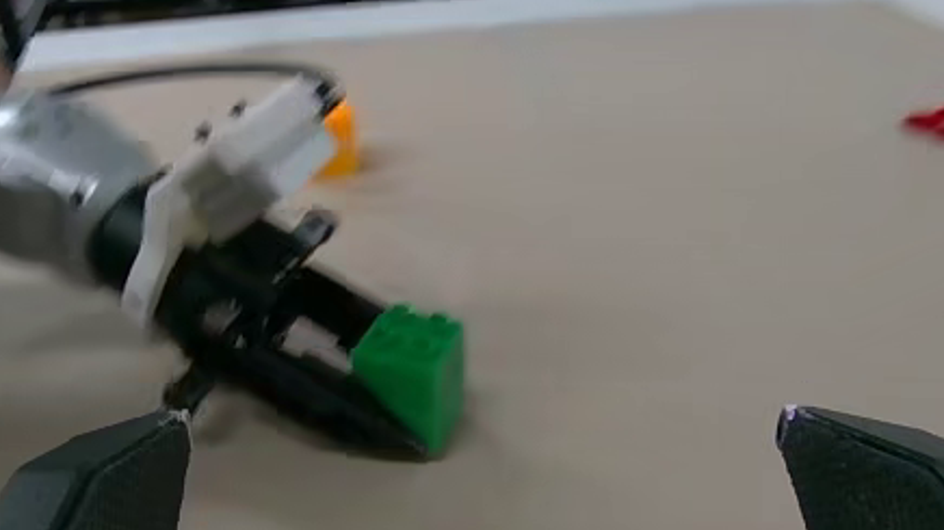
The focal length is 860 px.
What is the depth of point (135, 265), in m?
0.298
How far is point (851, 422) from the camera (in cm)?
8.9
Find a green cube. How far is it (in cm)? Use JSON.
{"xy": [412, 377], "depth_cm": 29.8}
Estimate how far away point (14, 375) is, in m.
0.357
